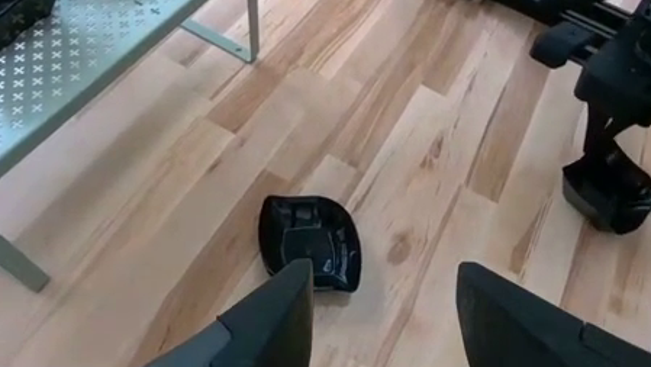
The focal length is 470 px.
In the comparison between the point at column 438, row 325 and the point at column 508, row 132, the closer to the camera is the point at column 438, row 325.
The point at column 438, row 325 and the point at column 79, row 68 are 34.4 cm apart.
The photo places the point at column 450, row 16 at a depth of 61.4 cm.
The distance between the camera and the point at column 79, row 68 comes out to 33.1 cm.
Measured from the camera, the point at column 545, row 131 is 53.3 cm away.
